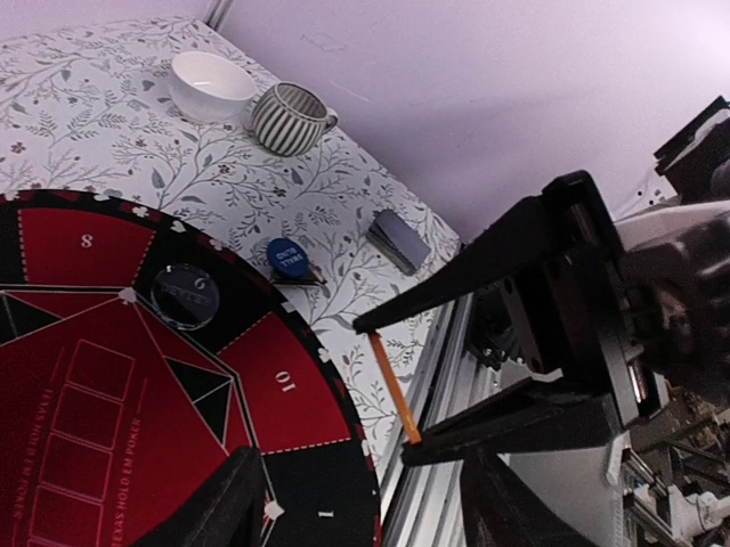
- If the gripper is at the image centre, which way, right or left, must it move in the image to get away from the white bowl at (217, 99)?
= right
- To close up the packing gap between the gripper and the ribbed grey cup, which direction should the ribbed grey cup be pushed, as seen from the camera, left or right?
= right
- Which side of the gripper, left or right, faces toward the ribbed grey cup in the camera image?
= left
